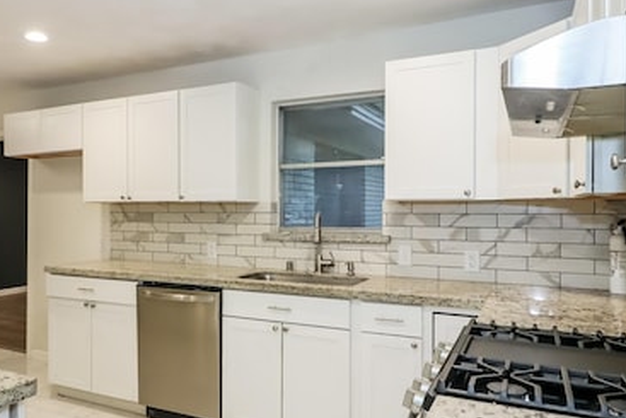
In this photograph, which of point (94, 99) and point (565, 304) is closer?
point (565, 304)

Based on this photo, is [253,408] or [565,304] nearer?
[565,304]

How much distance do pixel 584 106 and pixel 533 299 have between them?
1.20 meters

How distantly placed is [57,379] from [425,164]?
2.80m

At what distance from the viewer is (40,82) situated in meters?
4.14

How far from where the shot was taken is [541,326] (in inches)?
71.7

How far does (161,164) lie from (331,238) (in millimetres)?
1253

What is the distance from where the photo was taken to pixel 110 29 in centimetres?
306

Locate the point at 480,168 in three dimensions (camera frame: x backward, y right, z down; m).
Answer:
(-2.69, 0.79, -0.19)

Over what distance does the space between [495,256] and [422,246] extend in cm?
39

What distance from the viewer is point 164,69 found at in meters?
3.87

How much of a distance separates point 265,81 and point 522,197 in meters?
1.83

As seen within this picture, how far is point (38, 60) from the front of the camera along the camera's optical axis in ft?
11.7

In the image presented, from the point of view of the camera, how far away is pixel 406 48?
3.22 m

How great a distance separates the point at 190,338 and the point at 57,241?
2.12 metres

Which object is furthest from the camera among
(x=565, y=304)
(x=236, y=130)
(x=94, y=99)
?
(x=94, y=99)

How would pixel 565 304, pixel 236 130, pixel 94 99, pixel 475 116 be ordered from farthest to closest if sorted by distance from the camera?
pixel 94 99 → pixel 236 130 → pixel 475 116 → pixel 565 304

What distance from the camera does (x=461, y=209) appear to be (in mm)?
3072

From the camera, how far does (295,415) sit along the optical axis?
8.98ft

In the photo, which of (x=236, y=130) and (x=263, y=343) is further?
(x=236, y=130)

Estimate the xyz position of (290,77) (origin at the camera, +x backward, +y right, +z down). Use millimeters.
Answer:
(-3502, -162, -847)

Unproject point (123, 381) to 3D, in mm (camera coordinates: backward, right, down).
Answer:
(-3157, -1214, 1103)

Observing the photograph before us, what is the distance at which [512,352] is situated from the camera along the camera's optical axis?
1.52 meters
